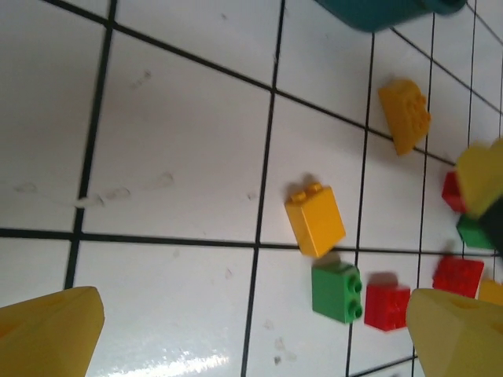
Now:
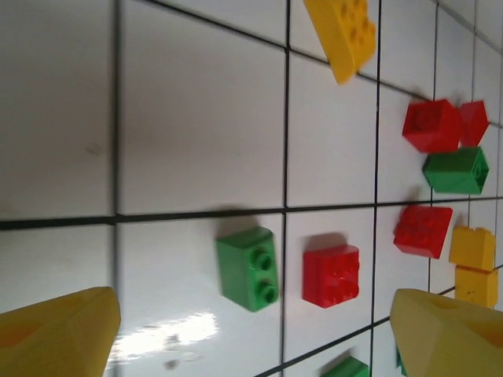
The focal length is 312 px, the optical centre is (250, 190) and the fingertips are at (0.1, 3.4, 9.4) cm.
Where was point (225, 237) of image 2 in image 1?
[320, 265]
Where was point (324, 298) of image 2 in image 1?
[385, 324]
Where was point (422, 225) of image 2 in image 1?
[458, 274]
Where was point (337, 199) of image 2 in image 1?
[392, 245]
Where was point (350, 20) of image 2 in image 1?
[413, 111]
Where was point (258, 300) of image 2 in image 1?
[350, 314]
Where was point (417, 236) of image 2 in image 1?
[454, 282]
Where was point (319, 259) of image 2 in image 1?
[382, 292]
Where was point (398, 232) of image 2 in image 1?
[436, 277]
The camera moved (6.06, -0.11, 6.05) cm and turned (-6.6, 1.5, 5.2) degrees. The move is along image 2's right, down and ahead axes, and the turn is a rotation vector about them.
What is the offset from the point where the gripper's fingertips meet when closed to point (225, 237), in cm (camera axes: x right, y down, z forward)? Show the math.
Match in image 1: (320, 265)
Lens distortion: small
With the camera's turn undone = (320, 265) rotated by (6.6, -1.5, -5.2) degrees = (315, 222)
Parallax in x = 315 − 225 = 90 px
Pixels from centre = 315 − 250 = 65 px
Depth = (focal length × move right − pixels from centre × move ahead) ÷ parallax = (312 × 6.06 − 65 × 6.05) ÷ 90 = (1890.72 − 393.25) ÷ 90 = 1497.47 ÷ 90 = 16.6 cm
Right of the camera = (x − centre x) × depth ÷ focal length = (225 − 250) × 16.6 ÷ 312 = -1.3 cm
Down from the camera = (y − centre y) × depth ÷ focal length = (237 − 190) × 16.6 ÷ 312 = 2.5 cm
From the fingertips = (right, down, depth) − fingertips = (-1.3, 2.5, 16.6) − (0.1, 3.4, 9.4) = (-1.4, -0.9, 7.2) cm
If I closed now, would that point be between the fingertips? no
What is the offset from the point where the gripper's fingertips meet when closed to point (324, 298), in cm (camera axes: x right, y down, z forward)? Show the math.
Match in image 1: (385, 324)
Lens distortion: small
With the camera's turn undone = (385, 324) rotated by (6.6, -1.5, -5.2) degrees = (380, 271)
Parallax in x = 380 − 324 = 56 px
Pixels from centre = 380 − 250 = 130 px
Depth = (focal length × move right − pixels from centre × move ahead) ÷ parallax = (312 × 6.06 − 130 × 6.05) ÷ 56 = (1890.72 − 786.5) ÷ 56 = 1104.22 ÷ 56 = 19.7 cm
Right of the camera = (x − centre x) × depth ÷ focal length = (324 − 250) × 19.7 ÷ 312 = 4.7 cm
Down from the camera = (y − centre y) × depth ÷ focal length = (298 − 190) × 19.7 ÷ 312 = 6.8 cm
From the fingertips = (right, down, depth) − fingertips = (4.7, 6.8, 19.7) − (0.1, 3.4, 9.4) = (4.6, 3.4, 10.3) cm
If I closed now, would that point be between the fingertips? no
